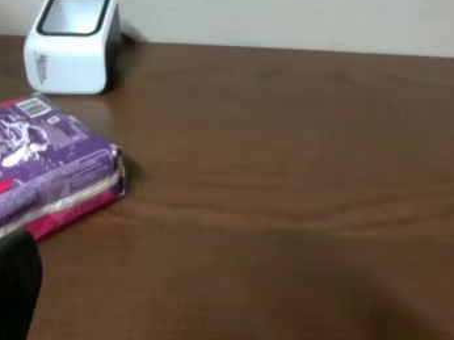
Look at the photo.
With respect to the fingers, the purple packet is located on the left.
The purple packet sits 28.1 centimeters from the camera.
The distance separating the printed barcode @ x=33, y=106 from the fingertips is 31.6 centimeters.
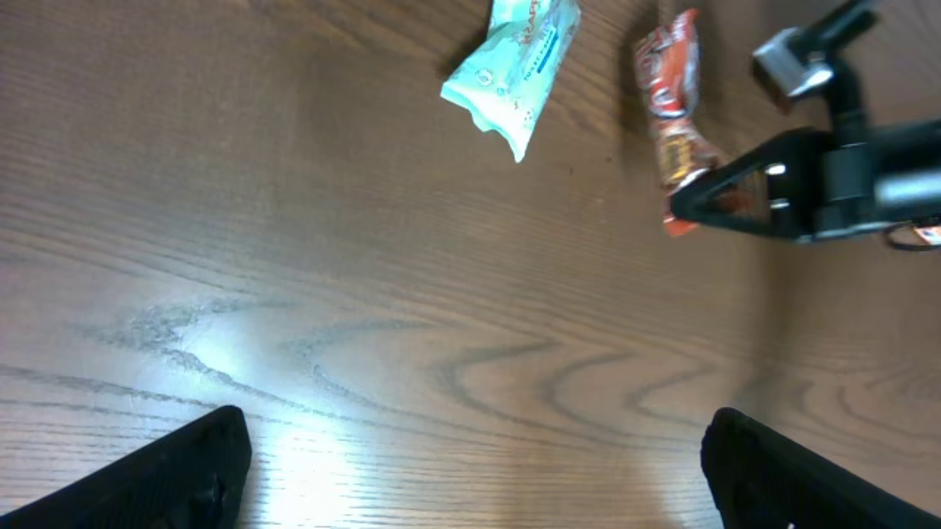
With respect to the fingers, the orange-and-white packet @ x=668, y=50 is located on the right.
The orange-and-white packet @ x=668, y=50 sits 36.7 centimeters from the camera.
